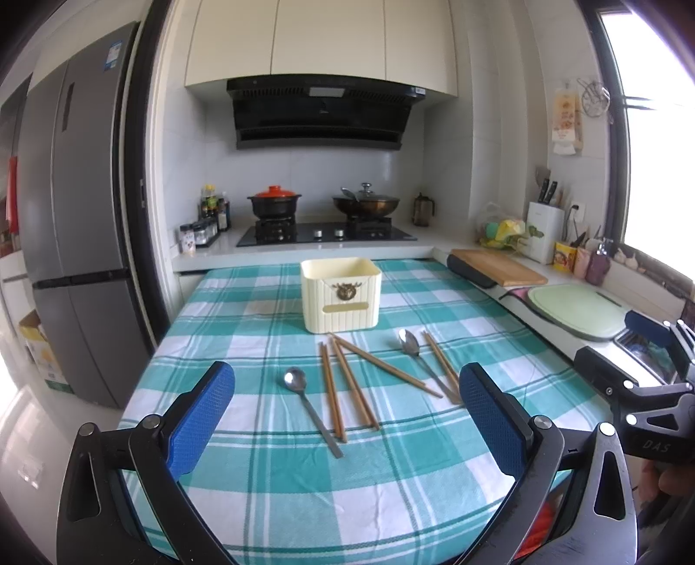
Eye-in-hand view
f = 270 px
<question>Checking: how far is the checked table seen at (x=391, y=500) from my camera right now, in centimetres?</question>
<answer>23.2 cm</answer>
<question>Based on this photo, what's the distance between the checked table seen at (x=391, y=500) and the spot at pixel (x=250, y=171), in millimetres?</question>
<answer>1499 mm</answer>
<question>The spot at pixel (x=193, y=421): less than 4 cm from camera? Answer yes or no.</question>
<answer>no</answer>
